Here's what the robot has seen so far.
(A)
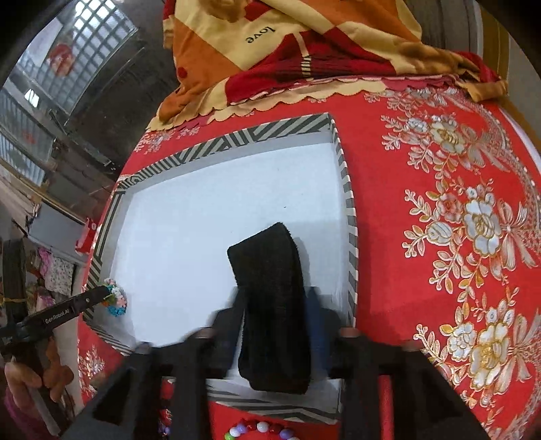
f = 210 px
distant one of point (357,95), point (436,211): Point (357,95)
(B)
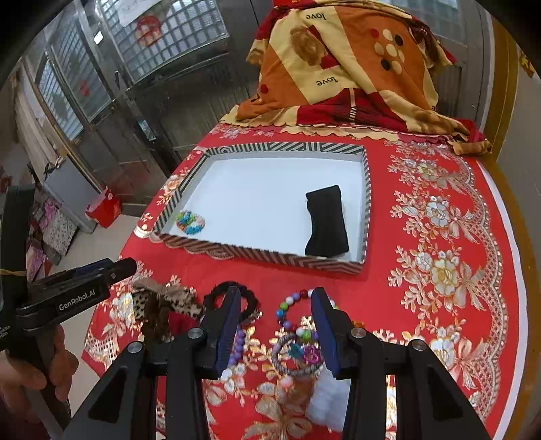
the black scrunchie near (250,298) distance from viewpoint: 24.5 centimetres
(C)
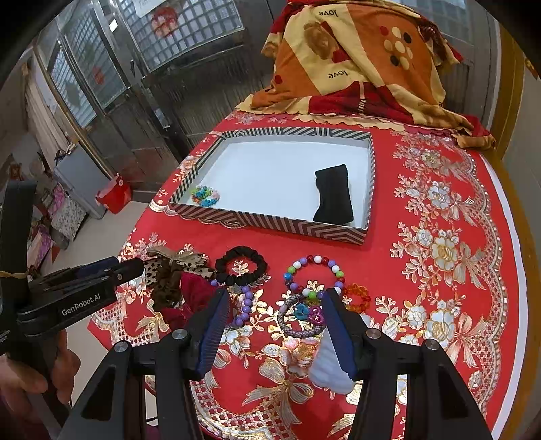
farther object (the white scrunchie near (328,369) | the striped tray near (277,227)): The striped tray
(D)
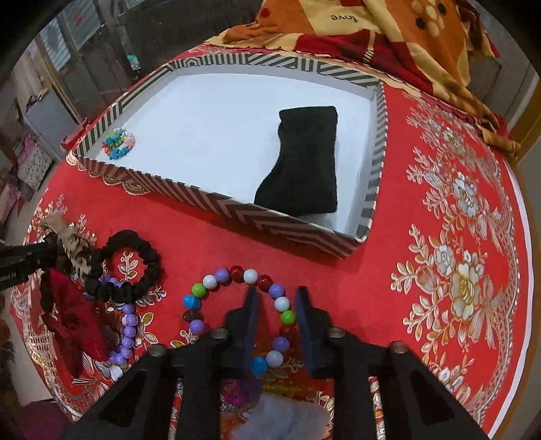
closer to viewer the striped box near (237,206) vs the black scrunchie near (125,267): The striped box
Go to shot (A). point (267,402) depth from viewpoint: 11.3 centimetres
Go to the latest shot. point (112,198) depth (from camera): 16.5 centimetres
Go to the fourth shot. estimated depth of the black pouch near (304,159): 12.4 centimetres
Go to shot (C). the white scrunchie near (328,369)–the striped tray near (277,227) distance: 19.0 centimetres
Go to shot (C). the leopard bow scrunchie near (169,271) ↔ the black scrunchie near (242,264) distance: 11.8 centimetres
